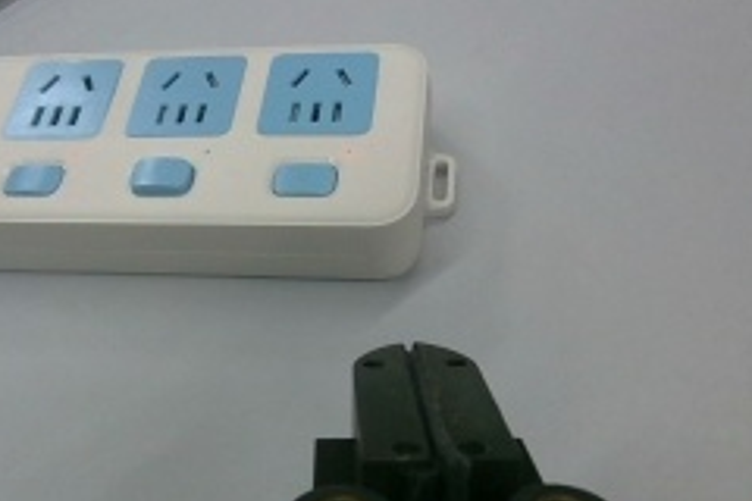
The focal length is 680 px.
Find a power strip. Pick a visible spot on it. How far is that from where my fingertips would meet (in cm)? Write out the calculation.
Where the fingertips would meet: pixel (415, 393), depth ≈ 11.2 cm
Power strip: pixel (230, 161), depth ≈ 19.6 cm
Forward = object depth − fingertip depth = 19.6 − 11.2 = 8.4 cm
Right of the fingertips ≈ -4.6 cm
Down from the fingertips ≈ -6.2 cm
Total distance = √(forward² + right² + down²) = √(8.4² + (-4.6)² + (-6.2)²) = 11.4 cm
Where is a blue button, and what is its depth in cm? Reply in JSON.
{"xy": [161, 173], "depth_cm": 19.4}
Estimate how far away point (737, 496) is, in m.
0.168
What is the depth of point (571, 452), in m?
0.178
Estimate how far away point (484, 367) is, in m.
0.191
